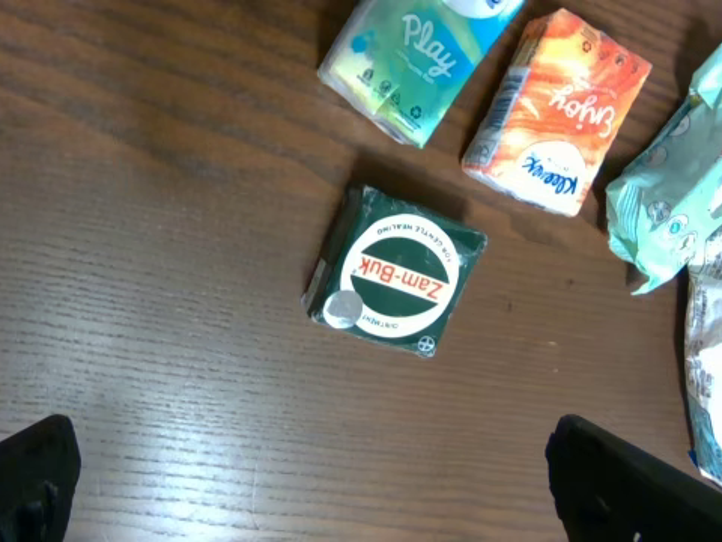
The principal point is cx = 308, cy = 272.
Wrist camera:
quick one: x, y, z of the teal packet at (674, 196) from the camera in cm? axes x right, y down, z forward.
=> (16.7, -3.5, 22.1)
